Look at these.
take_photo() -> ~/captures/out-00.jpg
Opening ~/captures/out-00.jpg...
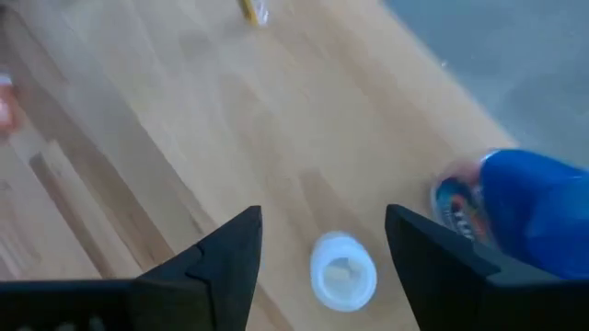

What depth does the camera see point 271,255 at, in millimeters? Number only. 204
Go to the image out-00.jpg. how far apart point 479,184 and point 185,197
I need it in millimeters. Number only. 315
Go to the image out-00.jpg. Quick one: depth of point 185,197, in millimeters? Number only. 360
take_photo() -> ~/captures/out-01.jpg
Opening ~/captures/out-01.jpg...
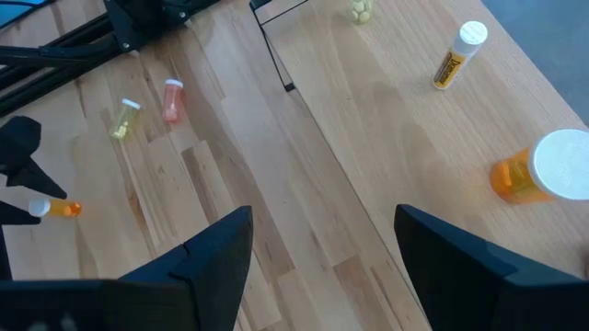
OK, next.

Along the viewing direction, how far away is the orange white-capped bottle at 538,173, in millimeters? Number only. 186
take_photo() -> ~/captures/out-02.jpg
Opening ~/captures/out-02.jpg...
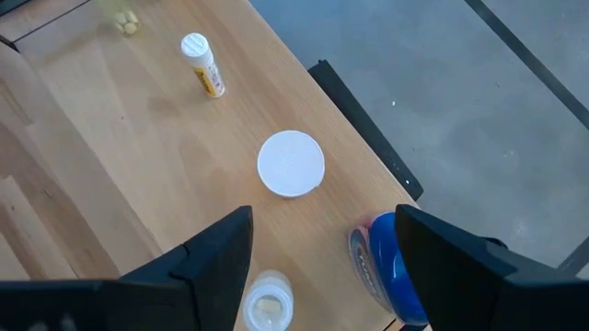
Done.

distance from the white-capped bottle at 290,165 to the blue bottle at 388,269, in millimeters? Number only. 89
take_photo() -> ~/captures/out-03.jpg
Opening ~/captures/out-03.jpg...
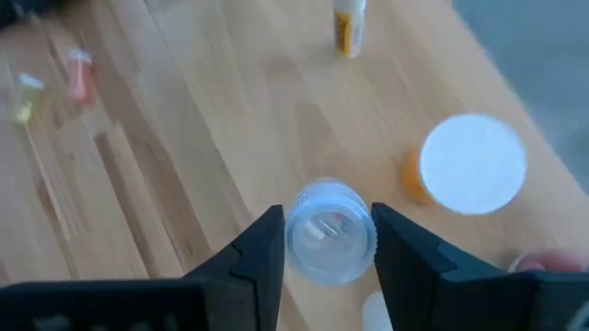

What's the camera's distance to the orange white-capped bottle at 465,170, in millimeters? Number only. 134
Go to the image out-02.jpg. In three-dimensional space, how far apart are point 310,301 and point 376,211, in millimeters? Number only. 94
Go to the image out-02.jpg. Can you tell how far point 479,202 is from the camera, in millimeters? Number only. 1285
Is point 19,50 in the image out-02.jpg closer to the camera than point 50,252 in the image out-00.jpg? yes
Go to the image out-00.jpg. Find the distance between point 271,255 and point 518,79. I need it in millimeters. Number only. 1066
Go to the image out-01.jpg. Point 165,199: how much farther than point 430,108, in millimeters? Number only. 174
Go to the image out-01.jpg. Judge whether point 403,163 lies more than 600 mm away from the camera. no
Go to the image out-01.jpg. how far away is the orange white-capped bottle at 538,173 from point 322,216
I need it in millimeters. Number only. 258
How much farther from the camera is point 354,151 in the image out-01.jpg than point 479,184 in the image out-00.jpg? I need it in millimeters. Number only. 134
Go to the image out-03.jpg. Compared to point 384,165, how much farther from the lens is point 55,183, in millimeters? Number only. 195
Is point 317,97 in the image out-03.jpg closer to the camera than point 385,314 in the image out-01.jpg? yes
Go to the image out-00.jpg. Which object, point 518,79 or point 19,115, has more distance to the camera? point 518,79
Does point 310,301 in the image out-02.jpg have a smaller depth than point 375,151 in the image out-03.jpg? no
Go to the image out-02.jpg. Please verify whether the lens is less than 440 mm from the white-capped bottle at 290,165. yes
